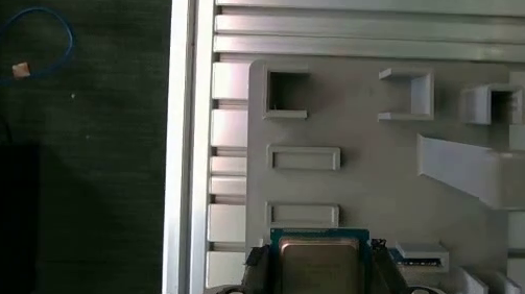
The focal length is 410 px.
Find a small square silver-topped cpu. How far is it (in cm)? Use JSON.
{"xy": [319, 269], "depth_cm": 15.1}
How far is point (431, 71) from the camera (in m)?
0.303
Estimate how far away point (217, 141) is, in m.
0.348
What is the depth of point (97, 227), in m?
1.177
